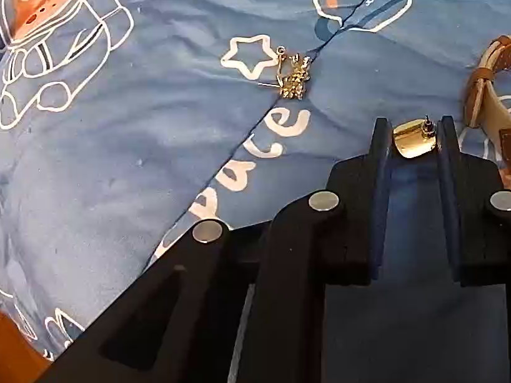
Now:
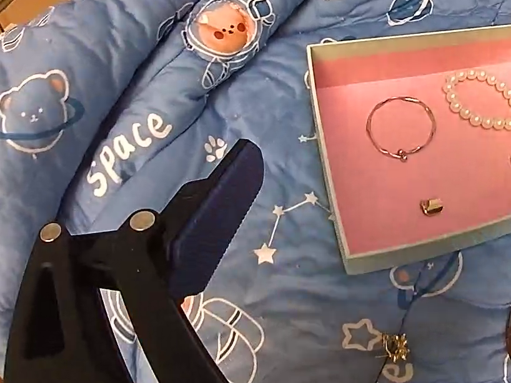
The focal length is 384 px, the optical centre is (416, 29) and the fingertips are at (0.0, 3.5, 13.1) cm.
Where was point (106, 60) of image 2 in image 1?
out of view
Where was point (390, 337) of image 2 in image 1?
[291, 64]
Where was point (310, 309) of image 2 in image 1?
[200, 14]
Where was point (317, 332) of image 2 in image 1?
[195, 40]
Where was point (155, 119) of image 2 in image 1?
out of view
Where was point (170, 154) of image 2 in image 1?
out of view
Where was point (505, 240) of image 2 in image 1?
out of view
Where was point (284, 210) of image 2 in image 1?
out of view
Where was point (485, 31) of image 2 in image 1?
out of view
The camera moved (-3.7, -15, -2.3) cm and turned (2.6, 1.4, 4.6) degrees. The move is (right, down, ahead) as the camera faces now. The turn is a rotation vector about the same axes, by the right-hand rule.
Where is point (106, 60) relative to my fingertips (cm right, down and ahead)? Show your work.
Match in image 1: out of view, so can't triangulate
Depth by eye ≈ 18.0 cm
Right of the camera ≈ -19.3 cm
Down from the camera ≈ 1.9 cm
Offset = (right, down, depth) − fingertips = (-19.3, 1.9, 18.0) − (0.0, 3.5, 13.1) = (-19.3, -1.6, 4.9) cm
Between the fingers? no
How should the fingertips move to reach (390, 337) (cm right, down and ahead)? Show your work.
Match in image 1: (291, 64)
Lens distortion: too large to triangulate
Depth by eye ≈ 16.4 cm
Right of the camera ≈ -1.5 cm
Down from the camera ≈ 17.3 cm
Offset = (right, down, depth) − fingertips = (-1.5, 17.3, 16.4) − (0.0, 3.5, 13.1) = (-1.5, 13.8, 3.3) cm
Between the fingers? no
